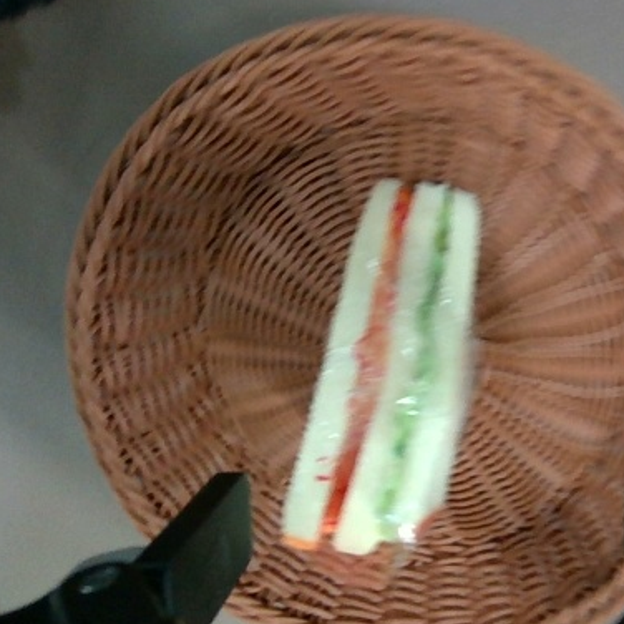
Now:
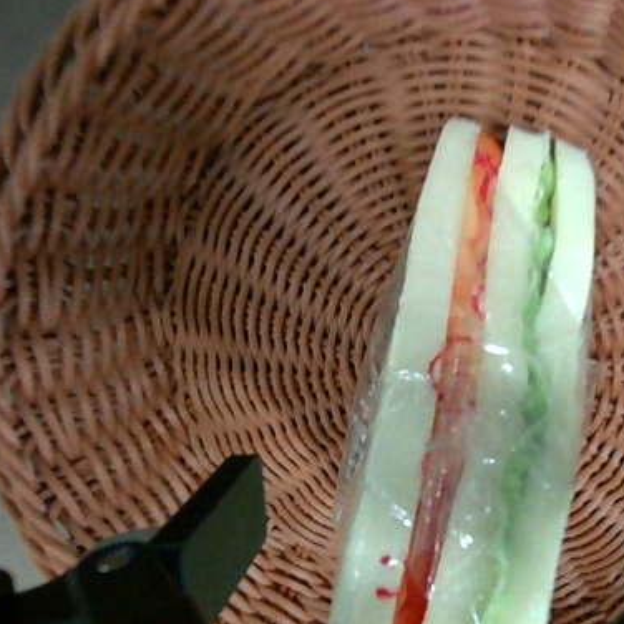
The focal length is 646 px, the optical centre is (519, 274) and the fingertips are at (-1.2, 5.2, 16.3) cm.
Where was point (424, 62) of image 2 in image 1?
[364, 139]
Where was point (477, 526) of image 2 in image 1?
[382, 438]
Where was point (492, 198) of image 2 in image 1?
[402, 233]
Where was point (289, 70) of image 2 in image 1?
[271, 153]
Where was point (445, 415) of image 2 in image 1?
[365, 375]
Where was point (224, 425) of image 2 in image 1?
[246, 409]
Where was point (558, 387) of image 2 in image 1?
[440, 356]
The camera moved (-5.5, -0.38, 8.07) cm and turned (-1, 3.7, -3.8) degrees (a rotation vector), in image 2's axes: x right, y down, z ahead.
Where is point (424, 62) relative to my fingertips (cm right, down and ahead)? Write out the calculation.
Same point in image 1: (364, 139)
Lens distortion: small
With the camera's turn undone = (364, 139) rotated by (1, -3.7, 3.8) degrees = (328, 113)
Shift in x = 328 − 424 = -96 px
Pixels from centre = 328 − 519 = -191 px
Depth = (focal length × move right − pixels from centre × move ahead) / shift = (646 × (-5.5) − (-191) × 8.07) / (-96) = (-3553 − (-1541.37)) / (-96) = -2011.63 / (-96) = 21.0 cm
Right of the camera = (x − centre x) × depth / focal length = (424 − 519) × 21.0 / 646 = -3.1 cm
Down from the camera = (y − centre y) × depth / focal length = (62 − 274) × 21.0 / 646 = -6.9 cm
From the fingertips = (right, down, depth) − fingertips = (-3.1, -6.9, 21.0) − (-1.2, 5.2, 16.3) = (-1.9, -12.1, 4.7) cm
Would the fingertips close on that exact spot? no
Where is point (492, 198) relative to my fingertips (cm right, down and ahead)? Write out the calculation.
Same point in image 1: (402, 233)
Lens distortion: small
With the camera's turn undone = (402, 233) rotated by (1, -3.7, 3.8) degrees = (362, 212)
Shift in x = 362 − 492 = -130 px
Pixels from centre = 362 − 519 = -157 px
Depth = (focal length × move right − pixels from centre × move ahead) / shift = (646 × (-5.5) − (-157) × 8.07) / (-130) = (-3553 − (-1266.99)) / (-130) = -2286.01 / (-130) = 17.6 cm
Right of the camera = (x − centre x) × depth / focal length = (492 − 519) × 17.6 / 646 = -0.7 cm
Down from the camera = (y − centre y) × depth / focal length = (198 − 274) × 17.6 / 646 = -2.1 cm
From the fingertips = (right, down, depth) − fingertips = (-0.7, -2.1, 17.6) − (-1.2, 5.2, 16.3) = (0.5, -7.3, 1.3) cm
Would the fingertips close on that exact spot? no
